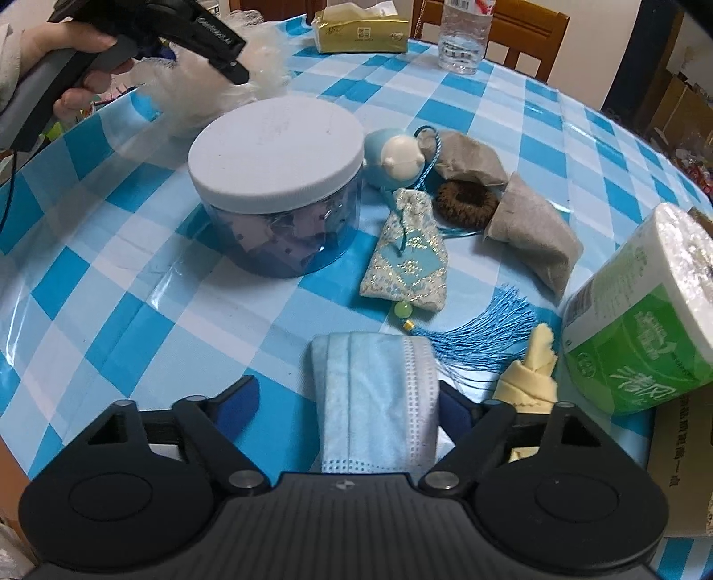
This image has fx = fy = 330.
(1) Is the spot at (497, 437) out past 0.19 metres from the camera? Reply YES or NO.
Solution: NO
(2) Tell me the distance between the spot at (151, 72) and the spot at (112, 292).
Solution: 0.18 metres
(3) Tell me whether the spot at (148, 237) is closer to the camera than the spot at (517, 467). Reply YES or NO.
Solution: NO
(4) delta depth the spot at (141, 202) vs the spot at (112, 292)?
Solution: 0.04 metres
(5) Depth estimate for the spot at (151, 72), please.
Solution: 0.18 metres
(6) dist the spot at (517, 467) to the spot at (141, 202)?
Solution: 0.30 metres
